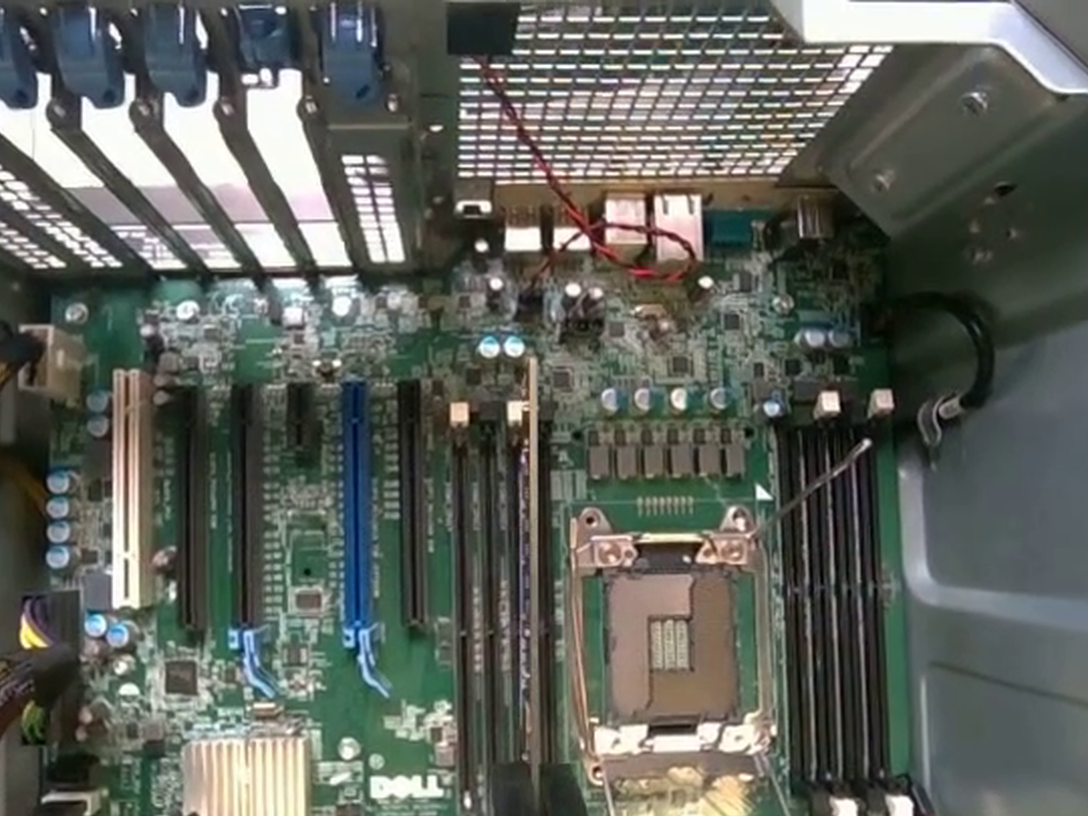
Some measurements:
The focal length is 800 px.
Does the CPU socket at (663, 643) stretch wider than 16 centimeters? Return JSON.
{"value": false}
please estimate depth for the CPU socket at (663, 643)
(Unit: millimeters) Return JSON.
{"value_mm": 299}
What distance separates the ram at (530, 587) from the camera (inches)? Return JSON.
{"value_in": 11.6}
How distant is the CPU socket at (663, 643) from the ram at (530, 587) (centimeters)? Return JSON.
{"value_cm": 5.6}
